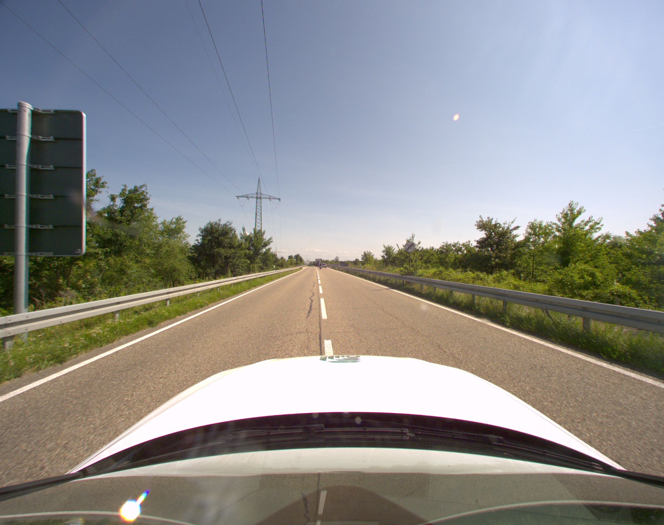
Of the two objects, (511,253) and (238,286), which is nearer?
(238,286)

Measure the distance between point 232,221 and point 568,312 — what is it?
105 ft

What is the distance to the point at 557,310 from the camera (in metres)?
5.12

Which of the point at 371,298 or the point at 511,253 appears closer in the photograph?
the point at 371,298

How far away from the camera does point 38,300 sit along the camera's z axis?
12756 mm

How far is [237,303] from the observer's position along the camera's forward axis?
9501 millimetres

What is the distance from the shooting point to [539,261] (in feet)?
51.8

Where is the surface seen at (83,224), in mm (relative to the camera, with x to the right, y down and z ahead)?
(-5743, -811, 5633)

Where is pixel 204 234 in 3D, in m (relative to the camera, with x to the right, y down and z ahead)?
(-15.13, -3.02, 28.49)

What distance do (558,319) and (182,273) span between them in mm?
25390

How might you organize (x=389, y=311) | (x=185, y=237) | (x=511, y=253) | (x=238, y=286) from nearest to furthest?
(x=389, y=311) < (x=238, y=286) < (x=511, y=253) < (x=185, y=237)

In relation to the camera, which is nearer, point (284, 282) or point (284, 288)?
point (284, 288)

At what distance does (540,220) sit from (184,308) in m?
19.7

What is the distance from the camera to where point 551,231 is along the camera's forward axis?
41.9 feet

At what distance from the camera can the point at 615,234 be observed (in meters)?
16.4

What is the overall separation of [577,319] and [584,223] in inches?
415

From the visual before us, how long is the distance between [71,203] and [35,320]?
2.96 metres

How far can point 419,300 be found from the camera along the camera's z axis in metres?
9.55

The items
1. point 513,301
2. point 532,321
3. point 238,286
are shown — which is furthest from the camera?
point 238,286

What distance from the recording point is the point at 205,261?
102 ft

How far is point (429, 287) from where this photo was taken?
36.5 ft

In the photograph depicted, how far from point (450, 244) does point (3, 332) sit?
28040 millimetres

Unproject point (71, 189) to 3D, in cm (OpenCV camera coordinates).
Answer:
(-604, -161, 566)
